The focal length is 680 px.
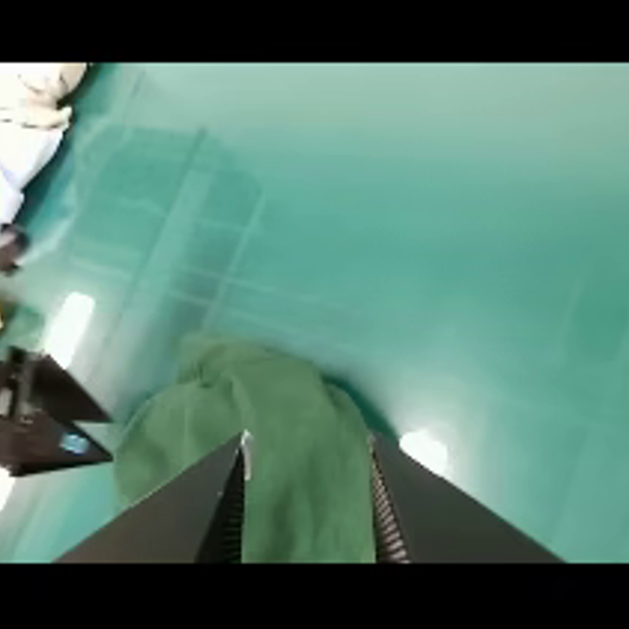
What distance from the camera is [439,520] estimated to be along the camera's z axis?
0.118 m

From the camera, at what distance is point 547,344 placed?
0.437 m

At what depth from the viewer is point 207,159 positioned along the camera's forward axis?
24.38 inches

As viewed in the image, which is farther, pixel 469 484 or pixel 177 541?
pixel 469 484

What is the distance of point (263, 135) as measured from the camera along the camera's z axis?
60.0 cm

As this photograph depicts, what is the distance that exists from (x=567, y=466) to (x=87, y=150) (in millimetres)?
545

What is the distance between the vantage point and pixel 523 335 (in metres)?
0.445

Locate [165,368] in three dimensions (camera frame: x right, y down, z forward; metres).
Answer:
(-0.124, 0.045, 0.560)

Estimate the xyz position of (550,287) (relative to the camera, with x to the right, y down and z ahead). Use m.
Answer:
(0.150, -0.017, 0.448)

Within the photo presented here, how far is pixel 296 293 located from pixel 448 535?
420 millimetres

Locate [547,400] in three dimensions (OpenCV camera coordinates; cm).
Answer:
(14.1, 5.3, 42.5)

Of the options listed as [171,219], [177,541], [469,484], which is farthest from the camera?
[171,219]

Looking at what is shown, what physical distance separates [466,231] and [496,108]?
0.097 meters

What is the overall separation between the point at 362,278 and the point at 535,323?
0.127 m

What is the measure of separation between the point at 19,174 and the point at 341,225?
0.363 meters

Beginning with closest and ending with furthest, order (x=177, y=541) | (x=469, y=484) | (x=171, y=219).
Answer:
1. (x=177, y=541)
2. (x=469, y=484)
3. (x=171, y=219)

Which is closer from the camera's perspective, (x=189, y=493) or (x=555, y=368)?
(x=189, y=493)

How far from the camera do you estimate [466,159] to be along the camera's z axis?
1.663 feet

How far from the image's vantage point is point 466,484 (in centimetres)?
42.7

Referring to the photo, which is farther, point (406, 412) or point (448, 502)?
point (406, 412)

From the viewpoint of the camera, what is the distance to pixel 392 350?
479mm

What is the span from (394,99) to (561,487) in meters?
0.319

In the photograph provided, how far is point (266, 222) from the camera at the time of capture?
0.564 metres
